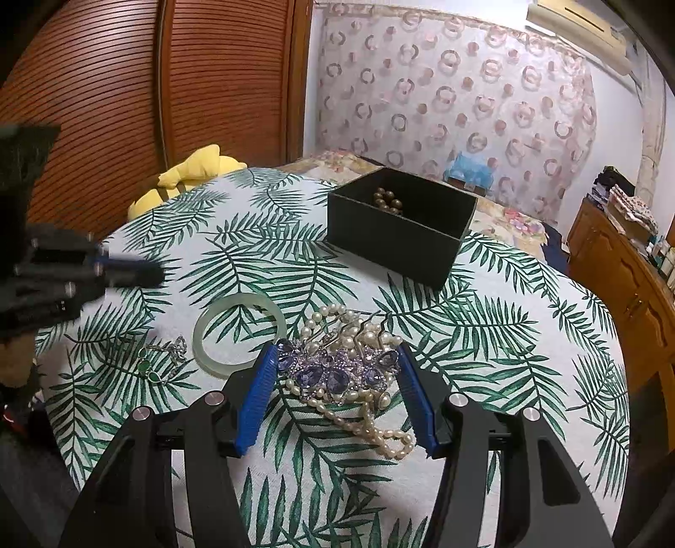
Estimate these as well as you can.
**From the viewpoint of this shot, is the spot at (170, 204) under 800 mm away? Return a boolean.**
True

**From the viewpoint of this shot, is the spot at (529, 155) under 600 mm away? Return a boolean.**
False

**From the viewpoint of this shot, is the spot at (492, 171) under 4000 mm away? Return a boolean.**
True

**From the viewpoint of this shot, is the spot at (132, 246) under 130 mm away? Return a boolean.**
False

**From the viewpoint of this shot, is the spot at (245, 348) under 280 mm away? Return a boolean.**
True

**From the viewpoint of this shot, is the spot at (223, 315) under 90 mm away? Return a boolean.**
False

